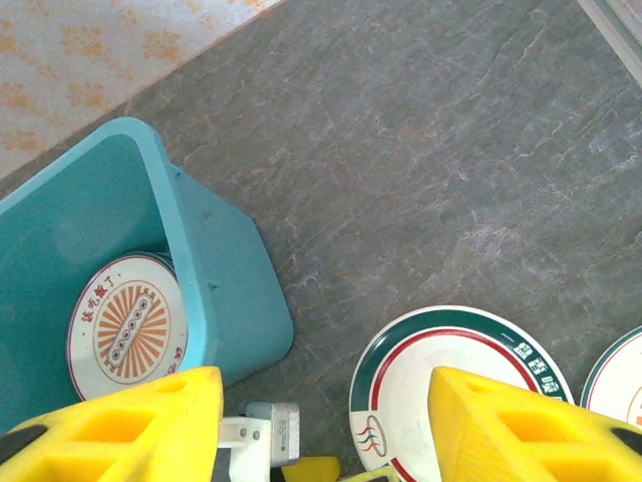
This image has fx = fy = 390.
Question: How far is the orange sunburst plate near (128, 326) beyond where the jaws currently end, along the gripper axis?
Answer: 28.2 centimeters

Question: Horizontally speaking, is the orange sunburst plate near (128, 326) right of the tool tip? (yes/no)
Answer: No

